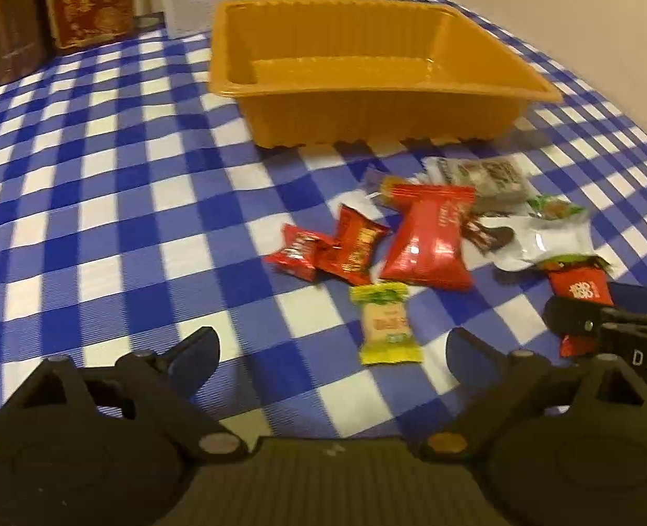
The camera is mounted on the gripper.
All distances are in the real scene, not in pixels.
Distance between pixel [135, 341] and pixel [440, 68] please
40.8 cm

Could you check if pixel [127, 51] is closer to the camera than 20 cm? (Y/N)
N

In terms of distance to the camera, which is greater: pixel [135, 341] or pixel [28, 426]?
pixel [135, 341]

Which of pixel [440, 68] and pixel [453, 284] is at the greater distance from the camera?
pixel [440, 68]

Please tell me the depth of pixel [418, 147] as seen from the camera.
29.4 cm

